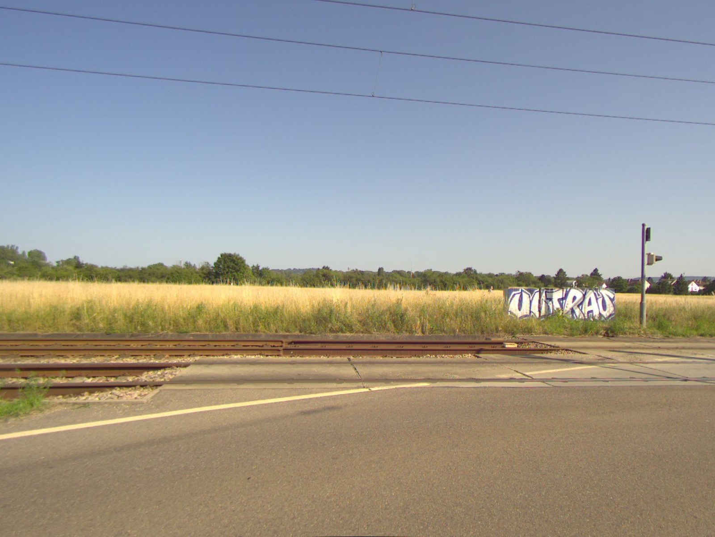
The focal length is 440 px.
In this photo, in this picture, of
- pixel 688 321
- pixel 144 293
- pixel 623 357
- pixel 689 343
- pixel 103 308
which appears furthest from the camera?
pixel 688 321

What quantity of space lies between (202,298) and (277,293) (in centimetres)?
201

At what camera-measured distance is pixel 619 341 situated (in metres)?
10.5

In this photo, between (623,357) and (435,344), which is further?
(435,344)

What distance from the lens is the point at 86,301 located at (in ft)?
38.7

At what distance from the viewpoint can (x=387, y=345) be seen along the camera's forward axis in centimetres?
950

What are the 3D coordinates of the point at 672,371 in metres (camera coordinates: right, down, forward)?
(4.84, 1.52, 6.68)

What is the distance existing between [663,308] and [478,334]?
28.7 feet

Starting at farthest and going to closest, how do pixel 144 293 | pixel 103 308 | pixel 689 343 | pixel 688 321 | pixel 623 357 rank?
pixel 688 321, pixel 144 293, pixel 103 308, pixel 689 343, pixel 623 357

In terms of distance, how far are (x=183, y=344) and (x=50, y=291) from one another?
16.9ft

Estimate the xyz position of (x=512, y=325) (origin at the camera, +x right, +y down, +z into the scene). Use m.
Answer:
(4.48, 1.57, 12.59)

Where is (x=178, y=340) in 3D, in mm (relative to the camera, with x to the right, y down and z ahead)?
(-4107, 1583, 10138)

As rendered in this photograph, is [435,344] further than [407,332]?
No

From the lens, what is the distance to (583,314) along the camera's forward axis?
13.6m

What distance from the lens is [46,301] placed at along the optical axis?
11324 millimetres

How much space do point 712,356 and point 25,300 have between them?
17.1 m

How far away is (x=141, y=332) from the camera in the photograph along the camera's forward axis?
10.3 meters

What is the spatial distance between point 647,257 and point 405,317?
25.8ft

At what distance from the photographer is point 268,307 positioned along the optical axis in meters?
11.9

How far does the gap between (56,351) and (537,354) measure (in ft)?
29.4

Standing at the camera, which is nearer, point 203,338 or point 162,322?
point 203,338

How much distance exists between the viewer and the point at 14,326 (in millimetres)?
10811

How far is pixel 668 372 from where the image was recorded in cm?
668
